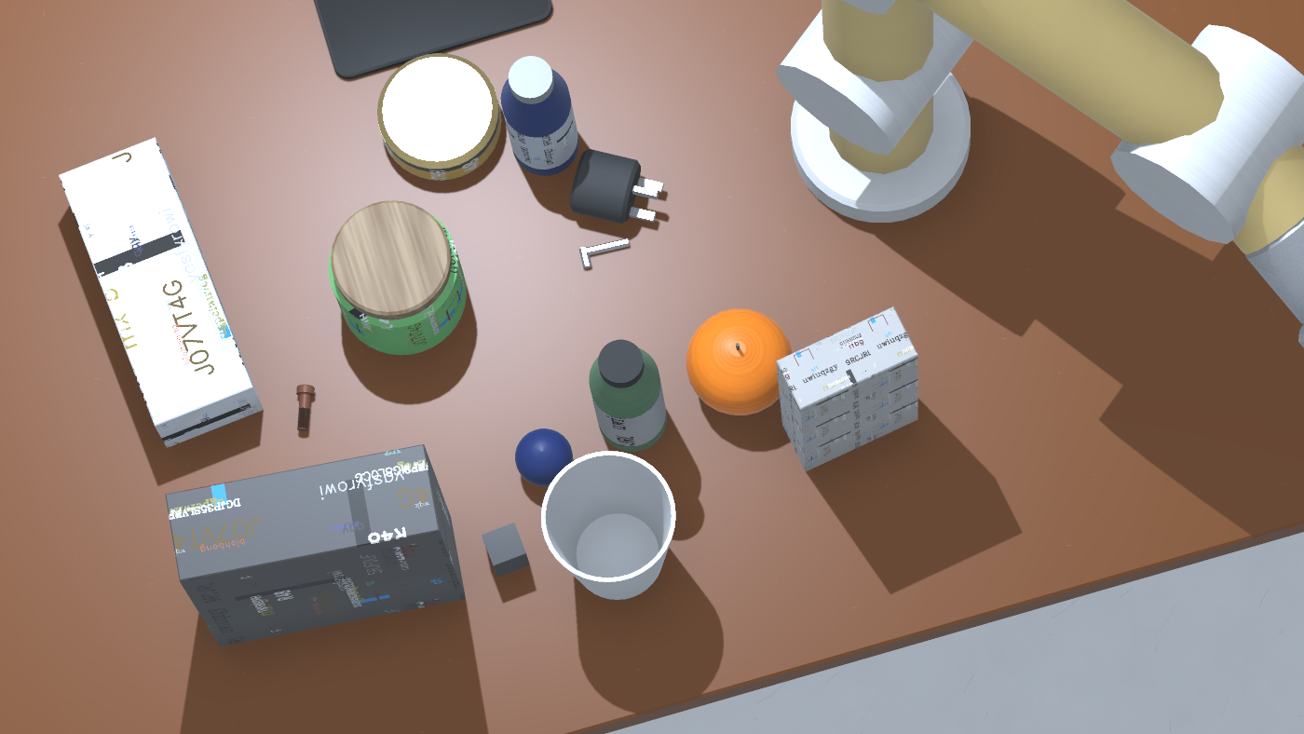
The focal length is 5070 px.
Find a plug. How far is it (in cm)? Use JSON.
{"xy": [611, 187], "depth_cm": 350.9}
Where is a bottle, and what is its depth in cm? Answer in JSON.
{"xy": [628, 396], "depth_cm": 338.4}
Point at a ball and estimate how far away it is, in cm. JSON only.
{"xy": [542, 455], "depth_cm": 346.0}
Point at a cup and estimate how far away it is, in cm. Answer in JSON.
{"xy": [609, 523], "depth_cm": 348.1}
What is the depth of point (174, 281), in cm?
348.4
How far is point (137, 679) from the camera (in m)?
3.473
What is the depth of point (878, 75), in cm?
330.3
